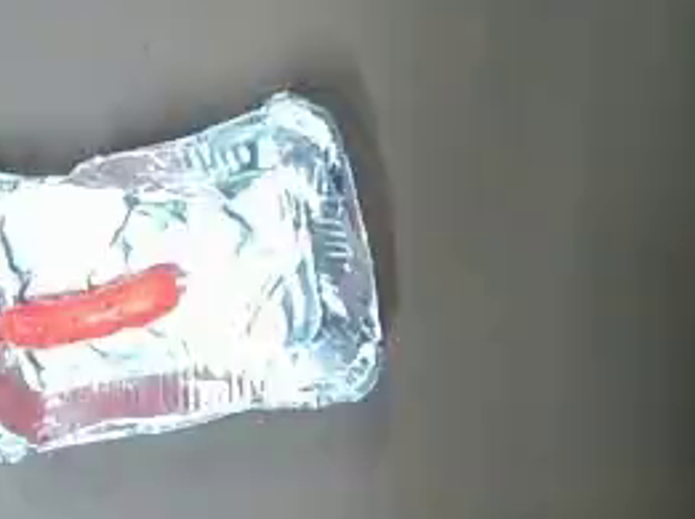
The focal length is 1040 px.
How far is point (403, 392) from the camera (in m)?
0.583
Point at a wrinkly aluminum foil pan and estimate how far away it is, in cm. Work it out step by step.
Location: (320, 278)
Opposite edges: (118, 151), (181, 426)
Apparent size = sqrt((181 - 118)^2 + (426 - 151)^2) = 282 px
True size ≈ 14.7 cm
Distance from the camera = focal length * true size / apparent size = 1040 * 14.7 / 282 = 54.2 cm
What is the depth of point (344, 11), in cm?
53.0
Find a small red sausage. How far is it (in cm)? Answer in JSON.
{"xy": [89, 315], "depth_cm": 56.4}
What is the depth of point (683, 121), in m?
0.541
